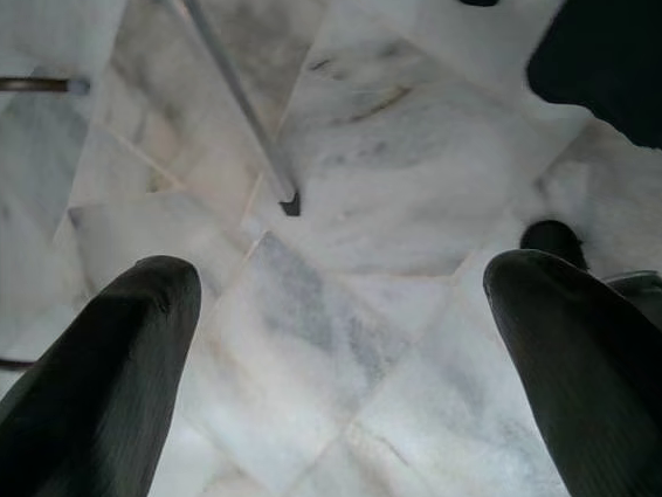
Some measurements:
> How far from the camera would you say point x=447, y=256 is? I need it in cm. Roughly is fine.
Roughly 61 centimetres.
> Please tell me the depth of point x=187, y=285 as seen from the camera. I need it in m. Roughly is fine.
I'd say 0.09 metres.
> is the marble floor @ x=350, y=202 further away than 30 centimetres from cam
Yes
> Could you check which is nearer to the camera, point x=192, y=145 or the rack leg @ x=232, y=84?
The rack leg @ x=232, y=84 sits closer.
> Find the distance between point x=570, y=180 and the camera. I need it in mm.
Around 561 millimetres.
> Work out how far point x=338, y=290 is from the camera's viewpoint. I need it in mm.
Somewhere near 663 millimetres.
